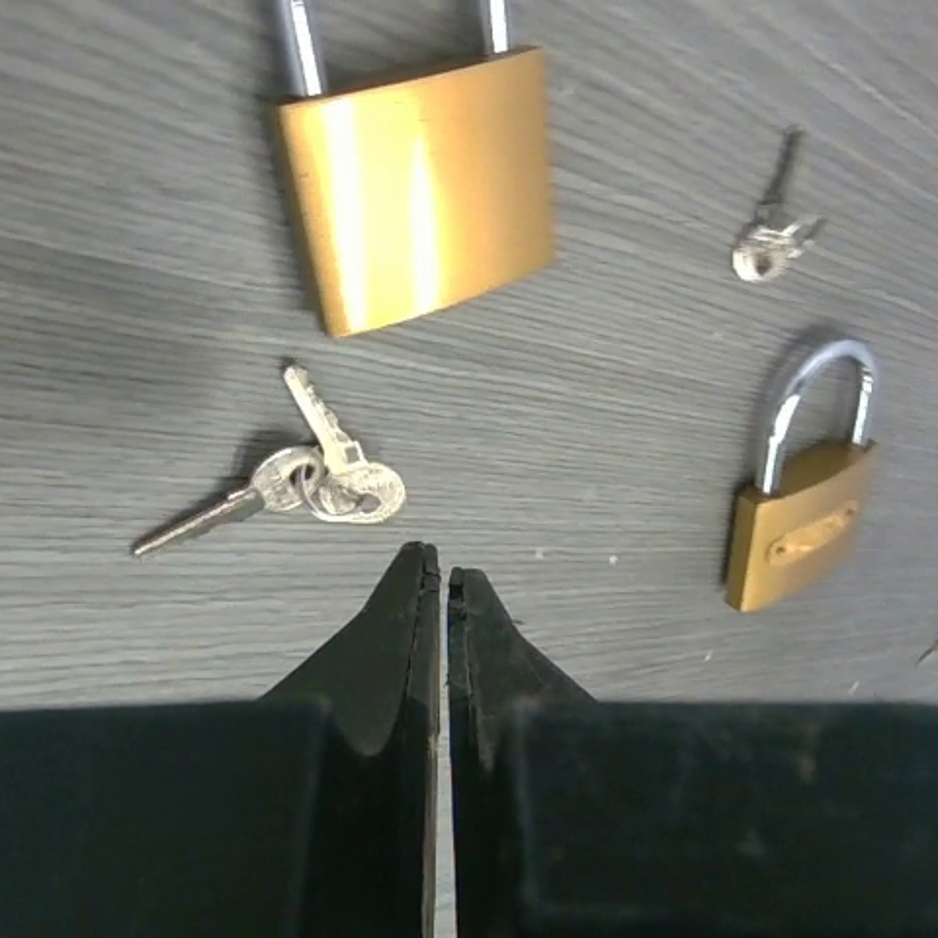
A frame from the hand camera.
Is the small silver key at (778,235) within reach for the gripper fingertips if they can only go 0.3 metres in a straight line? (Y/N)
Y
Up or down in the image: which way must the brass padlock at (802,503) move to reach the small silver key at (778,235)?
up
Which way must the brass padlock at (802,503) move to be centred horizontally in the photo, right or left?
left
